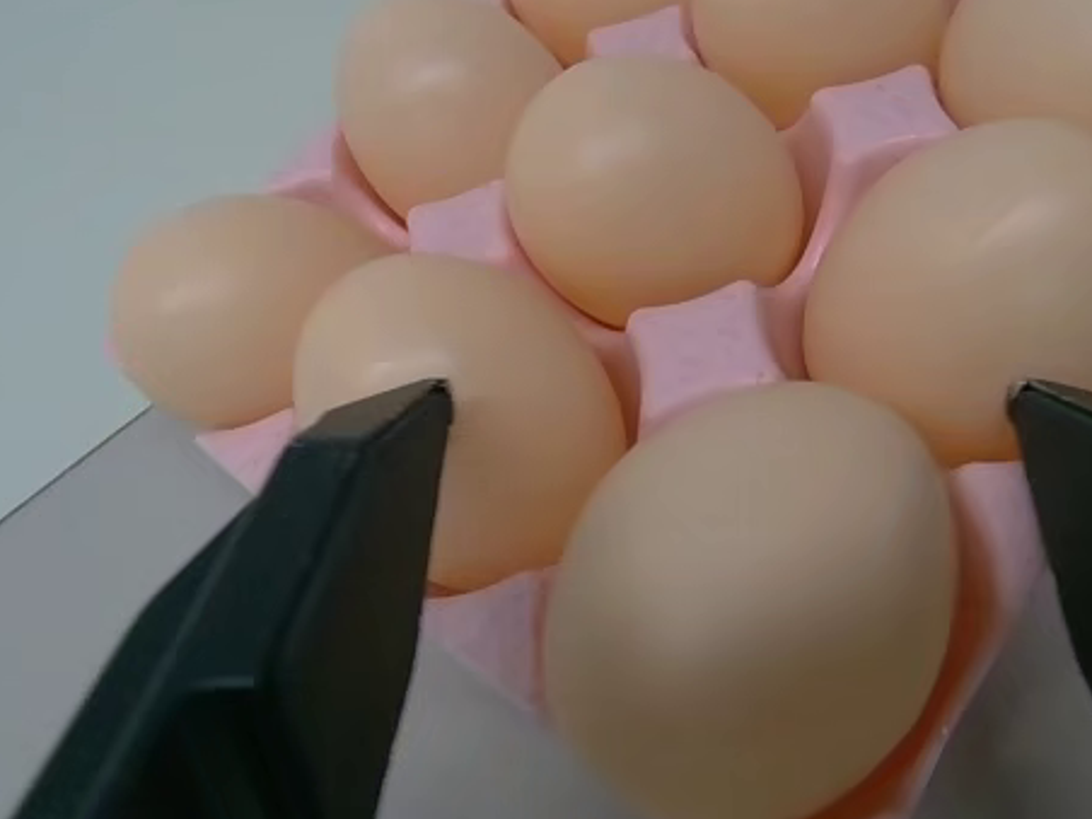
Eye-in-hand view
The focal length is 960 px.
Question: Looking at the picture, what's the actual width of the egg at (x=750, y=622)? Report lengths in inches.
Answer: 1.7 in or so.

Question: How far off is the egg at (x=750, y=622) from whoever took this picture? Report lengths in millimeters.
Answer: Roughly 83 mm.

